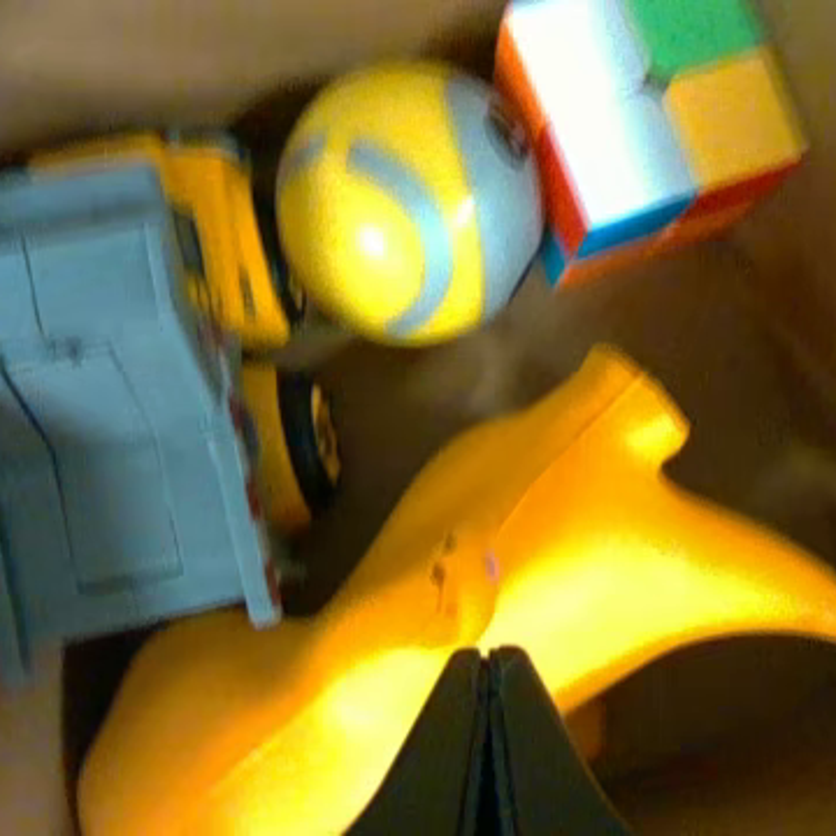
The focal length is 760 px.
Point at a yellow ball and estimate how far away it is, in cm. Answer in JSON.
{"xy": [409, 196], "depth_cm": 14.3}
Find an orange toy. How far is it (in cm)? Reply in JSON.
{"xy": [549, 553], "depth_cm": 12.9}
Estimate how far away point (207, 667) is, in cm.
13.6
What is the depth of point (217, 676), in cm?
13.4
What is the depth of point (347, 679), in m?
0.124
